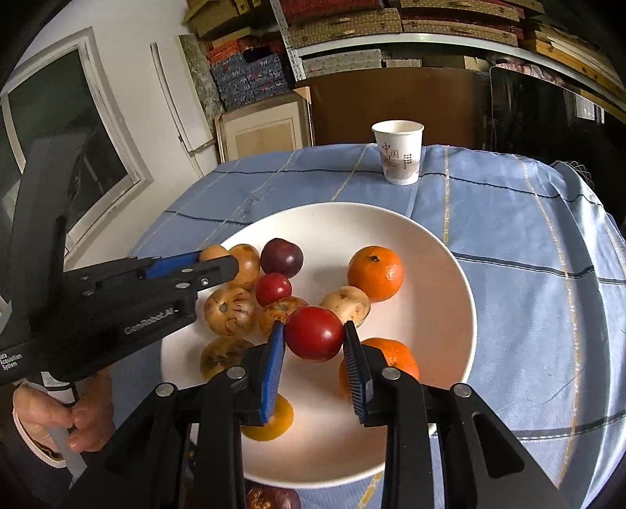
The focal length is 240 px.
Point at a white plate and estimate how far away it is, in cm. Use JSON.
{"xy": [324, 449], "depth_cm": 11.8}
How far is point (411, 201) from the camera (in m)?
0.288
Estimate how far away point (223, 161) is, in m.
1.345
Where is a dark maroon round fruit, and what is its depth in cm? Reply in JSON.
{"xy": [281, 255], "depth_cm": 21.2}
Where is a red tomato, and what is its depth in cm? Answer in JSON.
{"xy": [313, 331], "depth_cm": 11.0}
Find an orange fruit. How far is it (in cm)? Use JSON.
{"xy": [375, 269], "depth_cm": 17.1}
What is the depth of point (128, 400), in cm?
17.6
